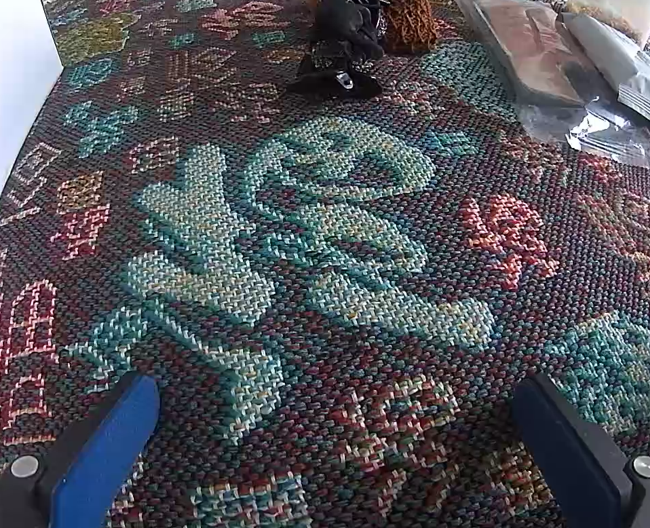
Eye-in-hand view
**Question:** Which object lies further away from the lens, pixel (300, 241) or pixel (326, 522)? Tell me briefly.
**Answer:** It's pixel (300, 241).

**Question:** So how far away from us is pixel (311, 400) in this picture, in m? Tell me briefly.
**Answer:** About 0.110 m from the camera.

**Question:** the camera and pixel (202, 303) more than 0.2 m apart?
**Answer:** nope

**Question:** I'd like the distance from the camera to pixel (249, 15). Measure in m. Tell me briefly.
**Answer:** Close to 0.261 m.

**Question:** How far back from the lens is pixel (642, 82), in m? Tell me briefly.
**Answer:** I'd say 0.168 m.

